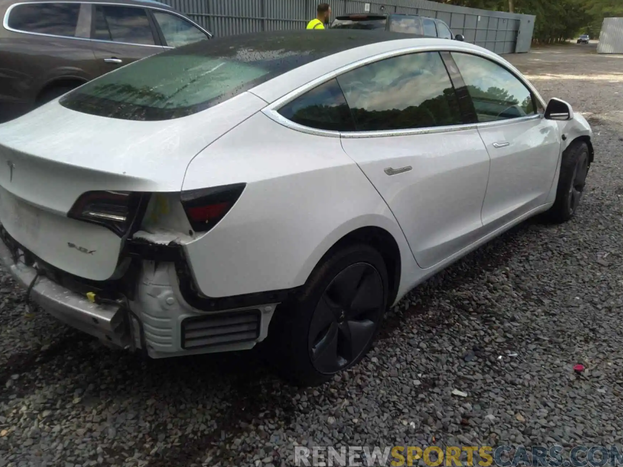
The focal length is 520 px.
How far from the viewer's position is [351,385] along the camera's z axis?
2.60 m

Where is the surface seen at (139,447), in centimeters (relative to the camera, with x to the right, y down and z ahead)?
(-71, 88, 215)

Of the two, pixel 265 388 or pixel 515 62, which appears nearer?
pixel 265 388

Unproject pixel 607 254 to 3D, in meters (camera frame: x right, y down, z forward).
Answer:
(2.40, 0.17, 4.27)

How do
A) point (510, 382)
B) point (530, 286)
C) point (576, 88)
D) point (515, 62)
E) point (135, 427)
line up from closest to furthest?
point (135, 427), point (510, 382), point (530, 286), point (576, 88), point (515, 62)

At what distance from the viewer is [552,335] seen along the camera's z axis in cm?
311

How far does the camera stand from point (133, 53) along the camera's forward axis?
6596mm

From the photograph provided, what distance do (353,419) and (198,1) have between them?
1365cm

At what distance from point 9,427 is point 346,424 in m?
1.45

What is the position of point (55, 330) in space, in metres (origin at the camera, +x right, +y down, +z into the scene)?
(-1.42, 0.54, 2.88)

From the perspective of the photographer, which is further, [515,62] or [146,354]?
[515,62]

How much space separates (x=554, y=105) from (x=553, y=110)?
0.04 m

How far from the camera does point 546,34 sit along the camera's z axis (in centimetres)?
5191

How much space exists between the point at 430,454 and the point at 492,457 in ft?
0.86

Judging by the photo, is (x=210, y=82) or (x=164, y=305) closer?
(x=164, y=305)

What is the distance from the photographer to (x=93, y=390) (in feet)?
8.04

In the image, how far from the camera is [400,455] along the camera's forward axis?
87.0 inches

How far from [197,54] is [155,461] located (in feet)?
6.60

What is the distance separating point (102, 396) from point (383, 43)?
2284 mm

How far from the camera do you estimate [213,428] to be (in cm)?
227

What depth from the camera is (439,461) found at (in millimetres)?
2194

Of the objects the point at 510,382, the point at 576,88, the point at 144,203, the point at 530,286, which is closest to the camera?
the point at 144,203

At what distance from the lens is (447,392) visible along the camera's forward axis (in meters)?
2.58
